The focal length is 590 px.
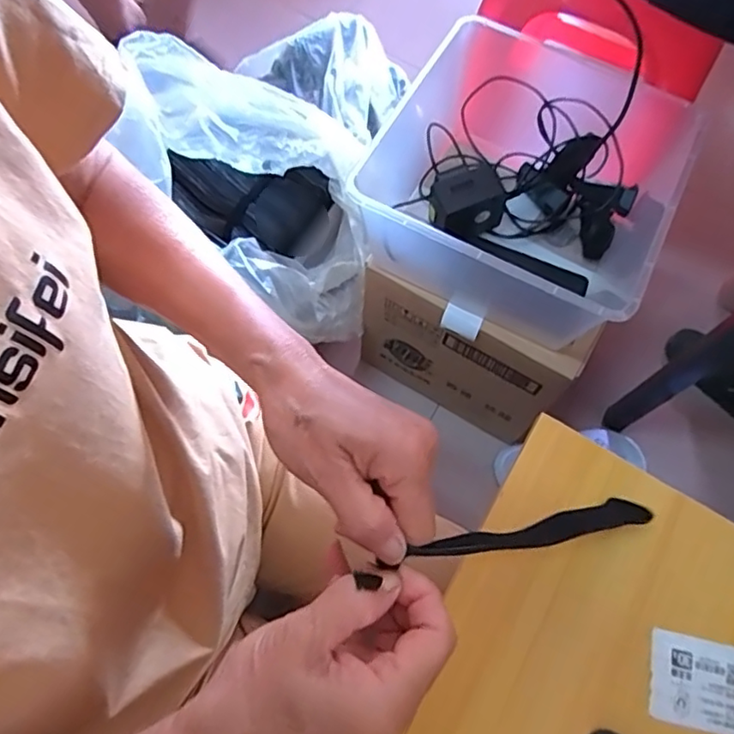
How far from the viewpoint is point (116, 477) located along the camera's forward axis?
0.895ft

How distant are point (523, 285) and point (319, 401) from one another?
0.336m

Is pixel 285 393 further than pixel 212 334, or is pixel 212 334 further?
pixel 212 334

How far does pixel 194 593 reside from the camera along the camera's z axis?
1.164 ft

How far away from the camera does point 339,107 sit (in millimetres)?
777

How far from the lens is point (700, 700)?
1.130 feet

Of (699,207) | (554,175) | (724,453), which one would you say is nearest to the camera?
(554,175)

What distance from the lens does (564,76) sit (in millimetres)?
657

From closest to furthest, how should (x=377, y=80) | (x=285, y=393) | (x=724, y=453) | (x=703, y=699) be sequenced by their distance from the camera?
(x=285, y=393)
(x=703, y=699)
(x=377, y=80)
(x=724, y=453)

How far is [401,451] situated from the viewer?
0.251 meters

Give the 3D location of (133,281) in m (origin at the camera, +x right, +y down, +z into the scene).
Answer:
(-0.132, -0.049, 0.337)

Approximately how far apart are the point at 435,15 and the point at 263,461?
1.478 m

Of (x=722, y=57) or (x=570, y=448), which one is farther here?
(x=722, y=57)

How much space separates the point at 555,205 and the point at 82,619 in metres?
0.634

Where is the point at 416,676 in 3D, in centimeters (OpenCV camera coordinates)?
(1.9, 12.0, 23.0)

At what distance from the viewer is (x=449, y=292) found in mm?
671

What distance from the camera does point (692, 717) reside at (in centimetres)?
34.0

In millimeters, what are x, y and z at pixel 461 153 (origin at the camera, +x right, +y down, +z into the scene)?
(125, -282, 764)

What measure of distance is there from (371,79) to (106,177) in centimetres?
60.2

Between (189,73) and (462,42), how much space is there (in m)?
0.317

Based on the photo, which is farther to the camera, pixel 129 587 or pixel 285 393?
pixel 129 587

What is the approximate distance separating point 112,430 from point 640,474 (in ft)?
1.065

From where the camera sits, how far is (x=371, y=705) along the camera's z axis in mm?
219
